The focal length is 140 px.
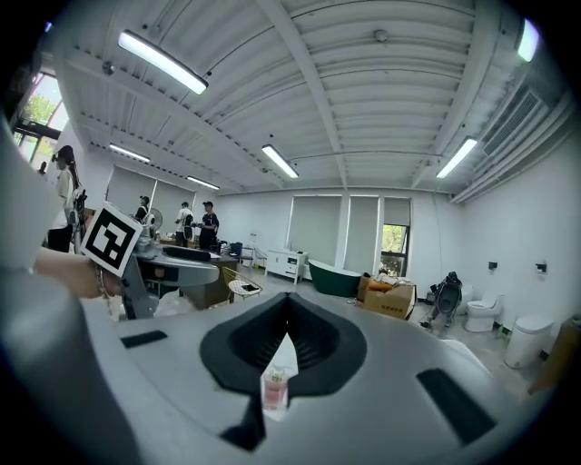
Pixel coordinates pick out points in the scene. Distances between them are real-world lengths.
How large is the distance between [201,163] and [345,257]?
4.765m

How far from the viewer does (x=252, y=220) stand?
4731 millimetres

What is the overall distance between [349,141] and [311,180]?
5.890 feet

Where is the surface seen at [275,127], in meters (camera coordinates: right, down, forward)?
(-0.236, -1.639, 1.932)

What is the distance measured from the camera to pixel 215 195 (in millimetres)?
5593

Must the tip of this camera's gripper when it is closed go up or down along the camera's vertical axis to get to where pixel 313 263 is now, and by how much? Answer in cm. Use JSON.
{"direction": "down", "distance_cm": 79.4}

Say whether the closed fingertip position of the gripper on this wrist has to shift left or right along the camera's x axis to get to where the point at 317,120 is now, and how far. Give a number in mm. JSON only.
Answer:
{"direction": "right", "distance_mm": 407}

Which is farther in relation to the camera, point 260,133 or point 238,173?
point 238,173

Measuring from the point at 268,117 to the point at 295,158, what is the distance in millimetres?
1019

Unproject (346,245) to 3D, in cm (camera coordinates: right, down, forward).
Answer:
(148.1, 46.0, 343.6)

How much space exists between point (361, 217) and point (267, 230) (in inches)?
112.76

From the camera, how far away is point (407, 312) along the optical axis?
61.27 inches

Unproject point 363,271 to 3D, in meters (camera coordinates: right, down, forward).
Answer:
(1.885, 1.100, 3.181)

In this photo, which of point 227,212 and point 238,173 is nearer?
point 238,173

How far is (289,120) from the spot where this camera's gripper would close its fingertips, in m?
2.349

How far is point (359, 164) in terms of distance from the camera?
8.465 ft

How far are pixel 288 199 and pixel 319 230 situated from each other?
1381 mm

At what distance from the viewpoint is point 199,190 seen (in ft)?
16.572

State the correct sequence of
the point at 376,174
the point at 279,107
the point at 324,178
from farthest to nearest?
the point at 324,178 > the point at 376,174 > the point at 279,107

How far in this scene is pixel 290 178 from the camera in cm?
382.9

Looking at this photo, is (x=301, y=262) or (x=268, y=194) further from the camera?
(x=268, y=194)

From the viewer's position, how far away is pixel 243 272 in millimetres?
3650

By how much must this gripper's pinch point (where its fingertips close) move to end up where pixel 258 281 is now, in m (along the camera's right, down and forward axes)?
(-0.775, 1.249, 3.093)

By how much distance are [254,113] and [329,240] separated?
326.3 centimetres

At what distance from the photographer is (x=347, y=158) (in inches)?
97.08

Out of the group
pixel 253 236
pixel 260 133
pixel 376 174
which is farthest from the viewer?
pixel 253 236

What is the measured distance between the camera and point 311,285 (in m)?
3.342
